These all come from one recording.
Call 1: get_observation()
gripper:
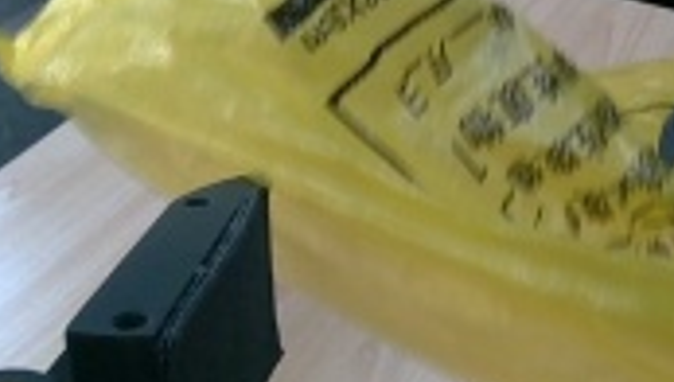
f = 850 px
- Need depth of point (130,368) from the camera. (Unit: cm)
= 7.4
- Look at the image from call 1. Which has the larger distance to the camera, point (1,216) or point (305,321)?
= point (1,216)
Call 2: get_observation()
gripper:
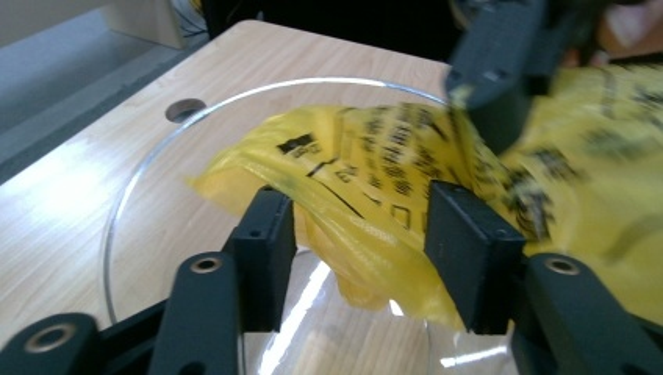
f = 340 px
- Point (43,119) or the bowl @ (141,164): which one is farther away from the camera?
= point (43,119)
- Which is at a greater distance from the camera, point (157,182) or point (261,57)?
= point (261,57)
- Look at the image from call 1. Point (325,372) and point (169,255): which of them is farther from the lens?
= point (325,372)
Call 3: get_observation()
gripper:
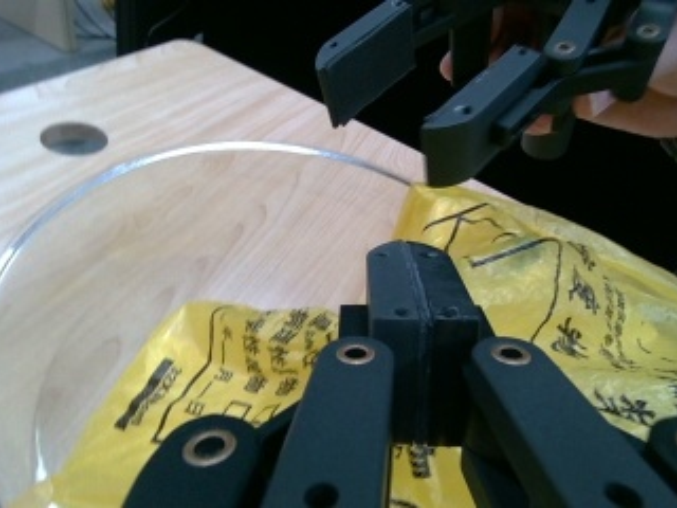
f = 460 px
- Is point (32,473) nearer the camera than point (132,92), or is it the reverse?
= point (32,473)
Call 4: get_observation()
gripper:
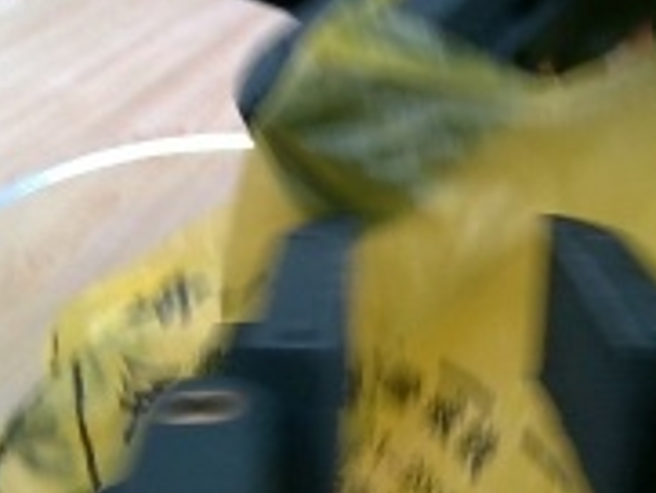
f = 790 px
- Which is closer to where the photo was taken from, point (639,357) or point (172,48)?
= point (639,357)
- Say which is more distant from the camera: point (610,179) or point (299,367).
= point (610,179)
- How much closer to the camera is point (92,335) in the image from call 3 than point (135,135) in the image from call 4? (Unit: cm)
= 17.0
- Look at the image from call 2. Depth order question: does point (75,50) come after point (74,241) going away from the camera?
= yes
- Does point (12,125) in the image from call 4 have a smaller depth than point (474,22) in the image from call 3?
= no
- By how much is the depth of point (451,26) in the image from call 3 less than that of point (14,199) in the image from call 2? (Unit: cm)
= 15.7
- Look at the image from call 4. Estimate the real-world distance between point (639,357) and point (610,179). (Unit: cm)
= 5.2
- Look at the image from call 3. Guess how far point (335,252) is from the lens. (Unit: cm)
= 38.2
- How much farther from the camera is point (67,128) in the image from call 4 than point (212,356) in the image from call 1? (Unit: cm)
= 36.0
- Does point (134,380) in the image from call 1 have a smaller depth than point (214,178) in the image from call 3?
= yes
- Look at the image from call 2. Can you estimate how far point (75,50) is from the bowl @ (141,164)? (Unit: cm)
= 200.4
